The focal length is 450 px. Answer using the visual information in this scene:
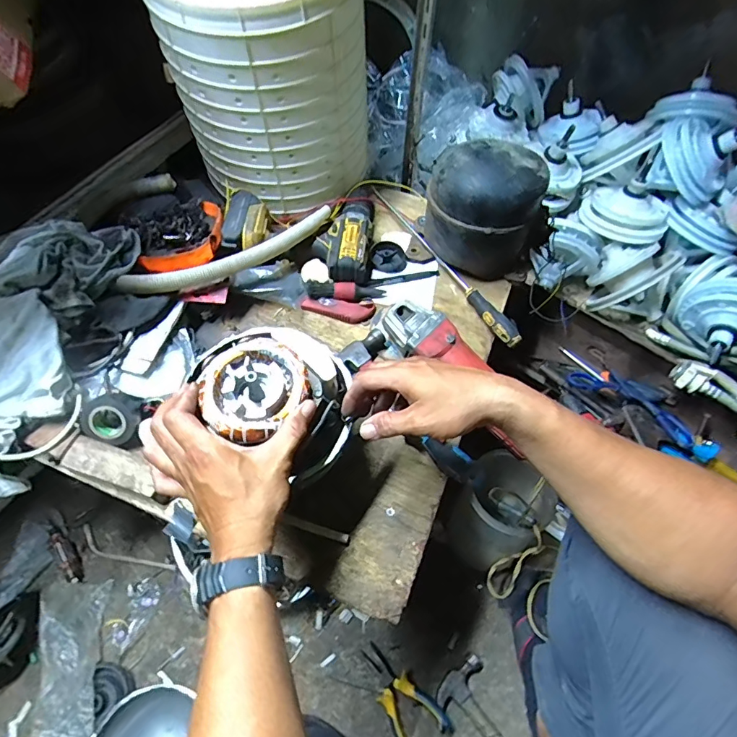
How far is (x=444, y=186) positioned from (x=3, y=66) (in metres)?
0.519

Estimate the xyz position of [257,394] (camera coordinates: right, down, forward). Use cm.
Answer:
(-10.6, 2.5, 43.2)

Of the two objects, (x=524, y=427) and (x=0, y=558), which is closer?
(x=524, y=427)

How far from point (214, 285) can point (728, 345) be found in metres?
0.802

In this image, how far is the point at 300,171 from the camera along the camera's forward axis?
69.3 cm

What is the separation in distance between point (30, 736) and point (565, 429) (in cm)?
85.4

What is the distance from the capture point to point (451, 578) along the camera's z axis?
2.582 feet

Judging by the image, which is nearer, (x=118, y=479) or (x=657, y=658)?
(x=657, y=658)

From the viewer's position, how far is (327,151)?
0.688 meters

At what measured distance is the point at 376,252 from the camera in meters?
0.732

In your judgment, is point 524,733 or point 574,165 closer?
point 524,733

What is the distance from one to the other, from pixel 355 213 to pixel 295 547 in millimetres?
498

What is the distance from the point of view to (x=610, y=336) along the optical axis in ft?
2.662

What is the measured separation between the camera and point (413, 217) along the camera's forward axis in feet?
2.588

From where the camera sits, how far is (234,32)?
0.519 m

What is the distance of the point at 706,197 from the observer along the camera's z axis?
29.96 inches

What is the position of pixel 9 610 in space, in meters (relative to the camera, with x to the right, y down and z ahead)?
(-0.556, 0.374, 0.701)

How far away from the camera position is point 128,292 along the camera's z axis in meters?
0.590

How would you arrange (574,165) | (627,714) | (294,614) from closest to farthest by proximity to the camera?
(627,714)
(294,614)
(574,165)

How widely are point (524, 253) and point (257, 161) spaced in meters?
0.433

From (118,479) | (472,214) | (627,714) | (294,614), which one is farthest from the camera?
(294,614)

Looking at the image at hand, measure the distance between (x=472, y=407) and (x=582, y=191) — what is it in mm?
694

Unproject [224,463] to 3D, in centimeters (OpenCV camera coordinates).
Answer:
(-11.6, 7.7, 36.5)
